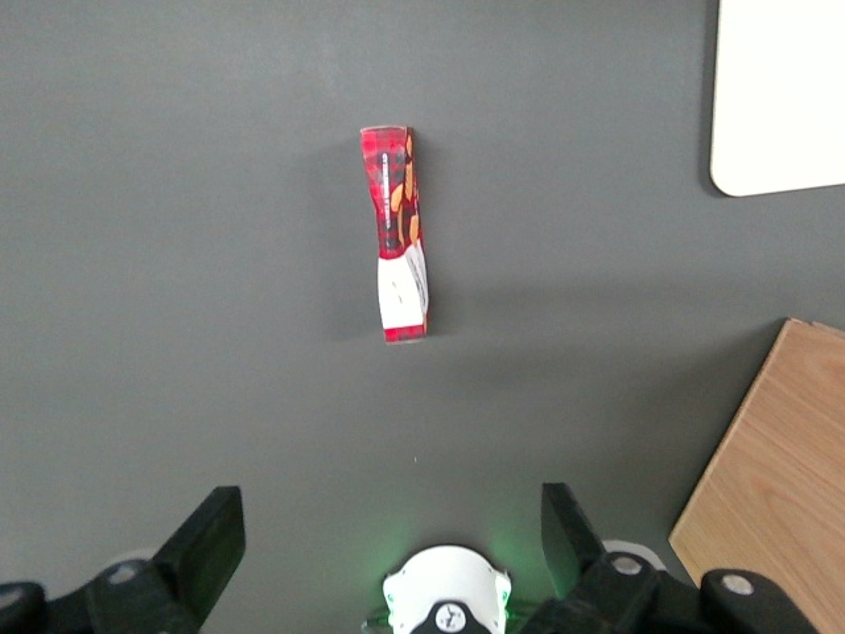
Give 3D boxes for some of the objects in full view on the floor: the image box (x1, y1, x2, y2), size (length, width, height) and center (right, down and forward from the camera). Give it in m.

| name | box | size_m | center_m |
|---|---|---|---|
| red snack packet | [360, 127, 429, 343] | [0.213, 0.049, 0.083] | [-0.025, -0.090, 0.553] |

